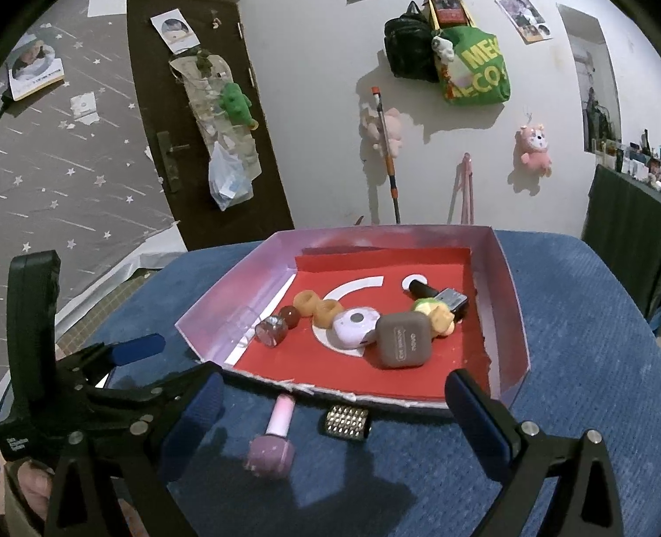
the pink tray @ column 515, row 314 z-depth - 17.0 centimetres
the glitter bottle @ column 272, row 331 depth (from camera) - 28.3 centimetres
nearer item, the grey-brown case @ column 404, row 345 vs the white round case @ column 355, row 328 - The grey-brown case
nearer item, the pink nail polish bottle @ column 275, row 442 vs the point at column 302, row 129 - The pink nail polish bottle @ column 275, row 442
